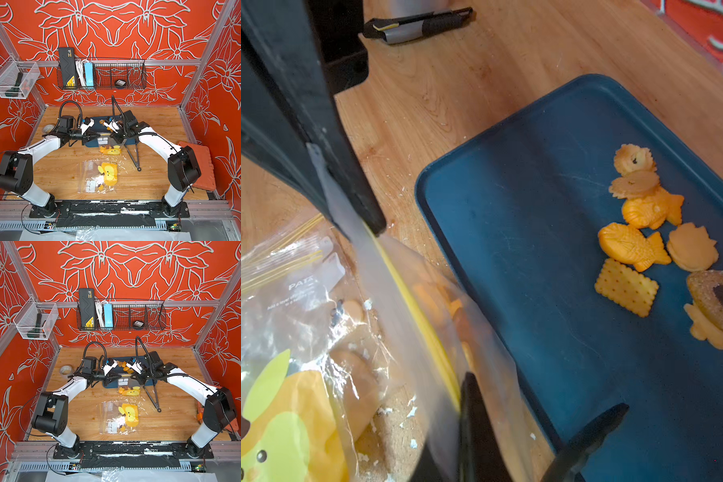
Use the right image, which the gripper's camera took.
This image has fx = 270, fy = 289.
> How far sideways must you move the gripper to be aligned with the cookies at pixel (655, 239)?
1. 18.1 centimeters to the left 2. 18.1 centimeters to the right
2. 18.1 centimeters to the right
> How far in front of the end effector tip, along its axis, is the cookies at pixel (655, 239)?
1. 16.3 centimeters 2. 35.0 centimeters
1. 16.3 centimeters
